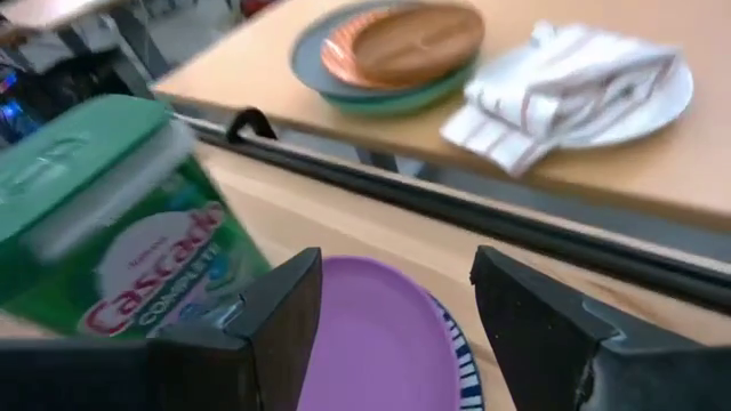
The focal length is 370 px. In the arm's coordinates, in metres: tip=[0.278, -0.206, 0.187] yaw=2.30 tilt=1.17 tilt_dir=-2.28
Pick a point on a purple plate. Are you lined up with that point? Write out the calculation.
Purple plate: at (372, 341)
Spot straight below the gripper: below the image
Offset right in the image: about -0.057 m
Offset up in the image: about 0.063 m
Image right, in the arm's axes = (cos(yaw), sin(yaw)) = (cos(2.30), sin(2.30)) = (-0.666, 0.746)
Image up, in the arm's axes = (-sin(yaw), cos(yaw)) = (-0.746, -0.666)
Move = offset right * image right + offset up * image up = -0.057 * (-0.666, 0.746) + 0.063 * (-0.746, -0.666) = (-0.009, -0.084) m
Target = tip + move = (0.278, -0.206) + (-0.009, -0.084) = (0.269, -0.290) m
Length of the move = sqrt((-0.009)^2 + (-0.084)^2) = 0.084 m
Lined up (within 0.02 m)? 0.084 >= 0.02, so no
